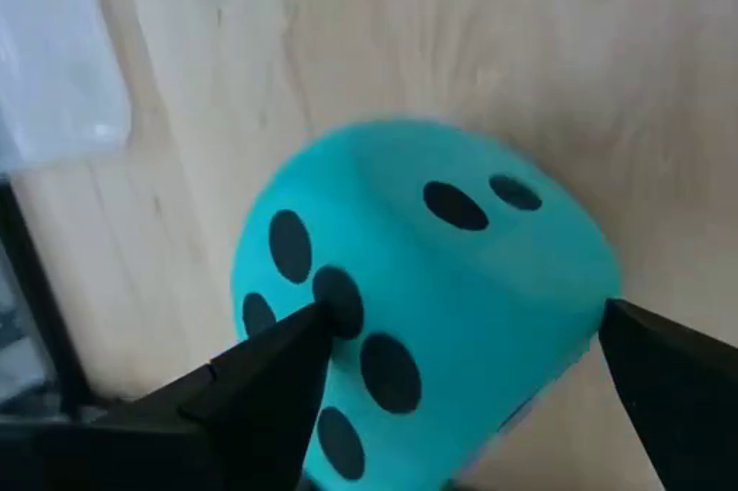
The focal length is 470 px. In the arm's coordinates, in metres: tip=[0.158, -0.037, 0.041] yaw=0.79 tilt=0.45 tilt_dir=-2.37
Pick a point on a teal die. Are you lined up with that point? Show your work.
Teal die: pixel (416, 317)
Where the gripper would land: (462, 316)
Gap right in the picture ~ -0.001 m
Gap up in the picture ~ 0.012 m
Picture right, in the arm's axes = (cos(yaw), sin(yaw)) = (cos(0.79), sin(0.79)) = (0.704, 0.710)
Picture up, in the arm's axes = (-sin(yaw), cos(yaw)) = (-0.710, 0.704)
Move = gap right * picture right + gap up * picture up = -0.001 * (0.704, 0.710) + 0.012 * (-0.710, 0.704) = (-0.009, 0.008) m
Target = tip + move = (0.158, -0.037) + (-0.009, 0.008) = (0.149, -0.029) m
Distance to move = sqrt((-0.009)**2 + 0.008**2) = 0.012 m
Lined up (within 0.02 m)? 0.012 < 0.02, so yes
